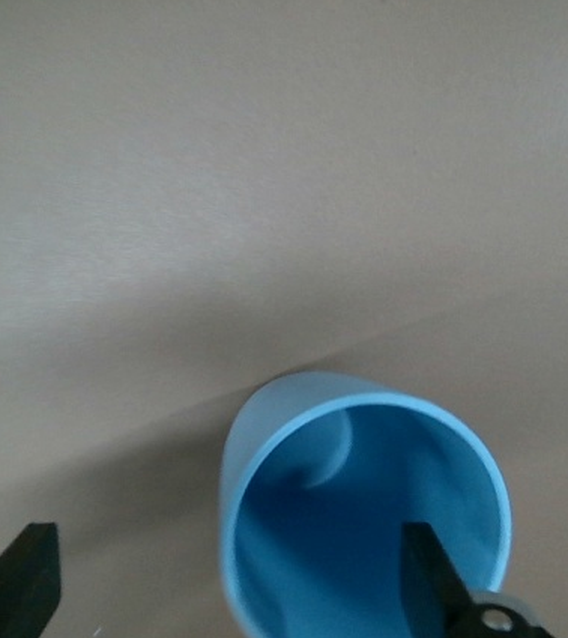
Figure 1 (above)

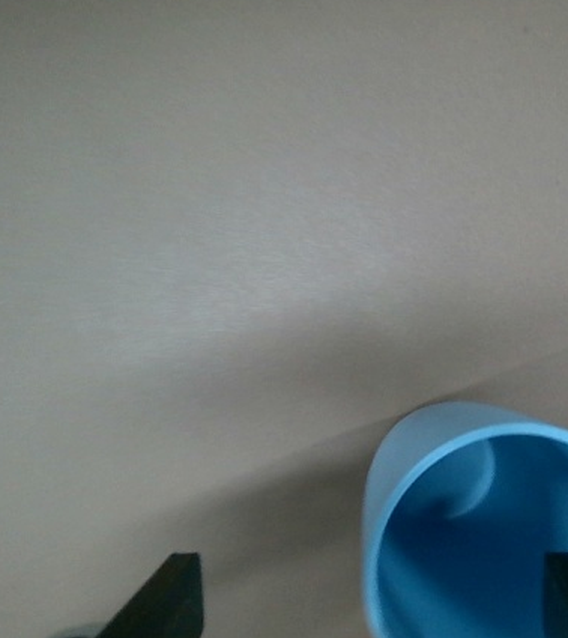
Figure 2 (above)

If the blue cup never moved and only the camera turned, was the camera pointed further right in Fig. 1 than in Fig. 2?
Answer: yes
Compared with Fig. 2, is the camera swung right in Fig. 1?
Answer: yes
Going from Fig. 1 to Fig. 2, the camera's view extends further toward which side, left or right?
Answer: left
